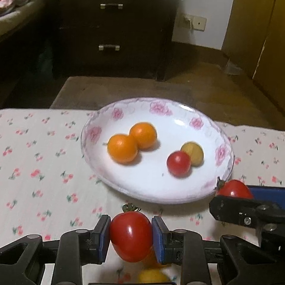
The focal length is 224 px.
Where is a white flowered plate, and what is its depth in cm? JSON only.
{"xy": [193, 118], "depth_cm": 31.2}
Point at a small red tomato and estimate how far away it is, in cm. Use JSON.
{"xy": [179, 163], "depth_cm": 24.7}
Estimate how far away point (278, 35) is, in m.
0.695
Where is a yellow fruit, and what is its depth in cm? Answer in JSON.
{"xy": [194, 151], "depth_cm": 26.0}
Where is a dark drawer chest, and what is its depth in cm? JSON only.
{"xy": [112, 25], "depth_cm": 81.4}
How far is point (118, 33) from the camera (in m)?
0.844
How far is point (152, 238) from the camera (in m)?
0.139
